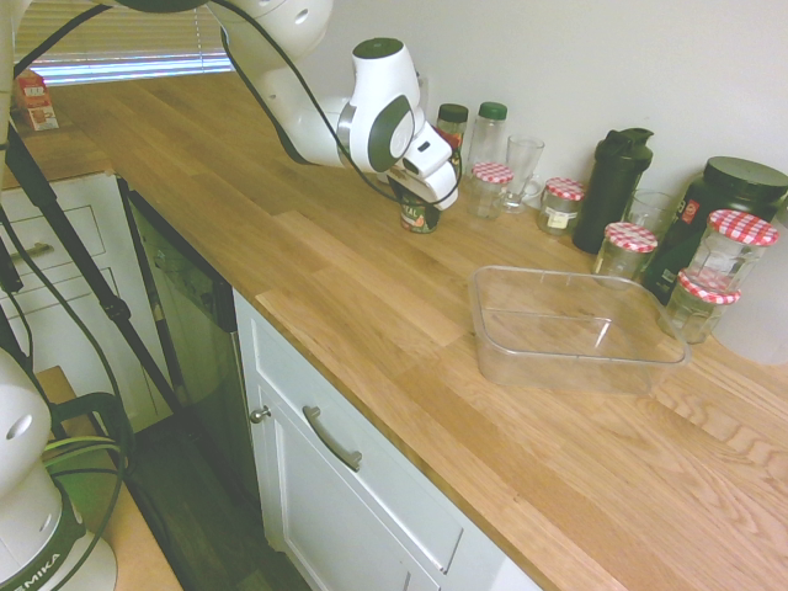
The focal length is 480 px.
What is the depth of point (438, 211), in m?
0.86
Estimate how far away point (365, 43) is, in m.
0.64
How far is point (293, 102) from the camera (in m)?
0.61
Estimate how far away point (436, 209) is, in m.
0.85
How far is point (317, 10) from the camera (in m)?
0.42
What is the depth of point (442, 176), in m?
0.74
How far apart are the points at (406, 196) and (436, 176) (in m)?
0.18
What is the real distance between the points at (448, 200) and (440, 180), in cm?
4.3
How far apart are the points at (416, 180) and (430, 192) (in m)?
0.03
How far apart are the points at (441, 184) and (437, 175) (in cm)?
1.5
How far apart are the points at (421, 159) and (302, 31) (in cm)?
31.6
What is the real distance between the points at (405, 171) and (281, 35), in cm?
39.0
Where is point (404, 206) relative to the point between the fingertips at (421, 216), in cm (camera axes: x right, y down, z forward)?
-3.3, -2.0, 0.6
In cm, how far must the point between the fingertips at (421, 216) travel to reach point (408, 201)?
3.9
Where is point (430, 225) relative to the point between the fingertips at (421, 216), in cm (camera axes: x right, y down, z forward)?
1.4, 2.3, -3.2
